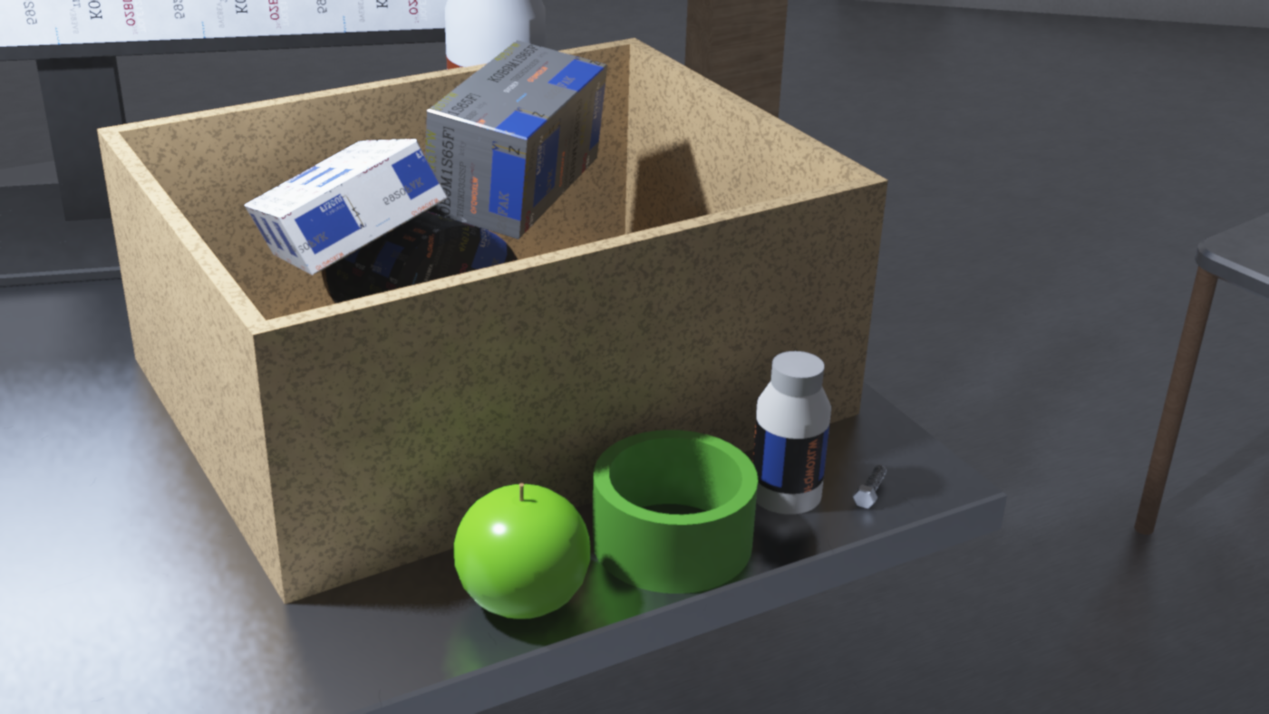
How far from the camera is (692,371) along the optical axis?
2.946 feet

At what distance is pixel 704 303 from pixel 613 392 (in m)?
0.076

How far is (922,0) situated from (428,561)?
3838 mm

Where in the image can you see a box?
(515, 136)

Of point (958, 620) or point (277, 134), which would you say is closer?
point (277, 134)

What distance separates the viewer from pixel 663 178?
3.688 feet

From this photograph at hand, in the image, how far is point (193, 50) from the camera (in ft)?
3.737

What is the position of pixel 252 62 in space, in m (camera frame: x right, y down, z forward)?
(-0.977, -0.755, 3.808)

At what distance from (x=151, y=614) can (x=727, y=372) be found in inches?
14.19

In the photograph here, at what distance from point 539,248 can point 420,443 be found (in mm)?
374

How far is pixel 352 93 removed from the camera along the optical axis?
1.018m

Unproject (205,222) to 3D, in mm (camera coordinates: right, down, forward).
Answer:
(-290, -91, 1004)

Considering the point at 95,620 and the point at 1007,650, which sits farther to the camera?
the point at 1007,650

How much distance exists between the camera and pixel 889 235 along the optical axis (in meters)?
3.029

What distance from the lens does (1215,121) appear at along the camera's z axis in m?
3.627

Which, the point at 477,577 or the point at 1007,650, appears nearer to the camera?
the point at 477,577

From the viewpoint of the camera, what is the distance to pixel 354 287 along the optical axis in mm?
918

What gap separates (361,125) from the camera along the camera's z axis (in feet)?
3.386

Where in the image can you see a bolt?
(869,488)
